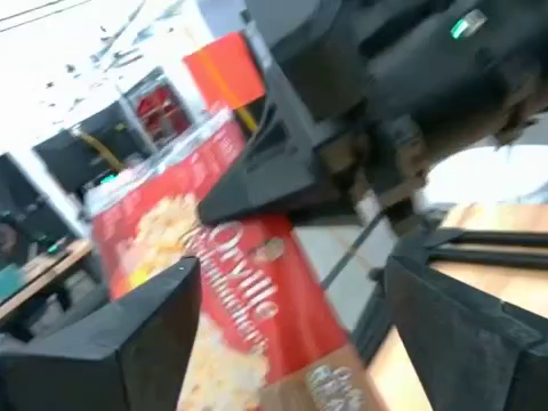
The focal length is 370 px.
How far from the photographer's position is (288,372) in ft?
0.487

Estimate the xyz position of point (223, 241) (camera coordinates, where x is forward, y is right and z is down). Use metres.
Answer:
(0.179, -0.025, 0.017)

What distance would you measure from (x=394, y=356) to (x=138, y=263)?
0.505m

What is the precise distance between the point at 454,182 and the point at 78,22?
4464 millimetres

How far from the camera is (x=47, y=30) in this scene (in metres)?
3.926

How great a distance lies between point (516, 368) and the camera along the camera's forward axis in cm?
6.0

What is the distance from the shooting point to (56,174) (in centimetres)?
356.0

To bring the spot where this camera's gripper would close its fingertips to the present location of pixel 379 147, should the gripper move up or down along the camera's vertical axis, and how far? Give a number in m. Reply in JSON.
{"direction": "up", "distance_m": 0.043}

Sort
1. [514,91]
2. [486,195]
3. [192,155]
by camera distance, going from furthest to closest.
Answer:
1. [486,195]
2. [192,155]
3. [514,91]

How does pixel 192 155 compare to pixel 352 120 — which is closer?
pixel 352 120

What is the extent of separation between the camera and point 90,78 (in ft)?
13.870

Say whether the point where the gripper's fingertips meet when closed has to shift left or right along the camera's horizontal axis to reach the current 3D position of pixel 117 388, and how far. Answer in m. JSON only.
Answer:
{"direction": "left", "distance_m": 0.032}

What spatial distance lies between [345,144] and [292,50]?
0.057 m

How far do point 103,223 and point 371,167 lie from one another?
0.165 meters

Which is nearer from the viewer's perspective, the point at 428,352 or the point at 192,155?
the point at 428,352

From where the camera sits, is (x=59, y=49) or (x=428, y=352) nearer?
(x=428, y=352)

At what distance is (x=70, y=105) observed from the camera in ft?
13.393

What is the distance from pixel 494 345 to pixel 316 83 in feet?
0.238

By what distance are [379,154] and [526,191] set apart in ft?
3.872

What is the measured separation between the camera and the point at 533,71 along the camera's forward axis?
5.18 inches

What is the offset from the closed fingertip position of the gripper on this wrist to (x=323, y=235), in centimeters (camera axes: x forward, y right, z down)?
(260.8, 35.4, 20.2)

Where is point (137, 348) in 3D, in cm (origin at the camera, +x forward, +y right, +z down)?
(6.1, -2.3, 2.4)

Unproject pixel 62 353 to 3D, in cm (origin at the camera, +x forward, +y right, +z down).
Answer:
(5.4, -3.2, 2.2)

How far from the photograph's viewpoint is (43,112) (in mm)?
3929

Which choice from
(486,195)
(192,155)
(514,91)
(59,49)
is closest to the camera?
(514,91)

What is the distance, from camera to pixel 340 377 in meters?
0.145

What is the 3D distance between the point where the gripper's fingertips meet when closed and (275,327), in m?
0.056
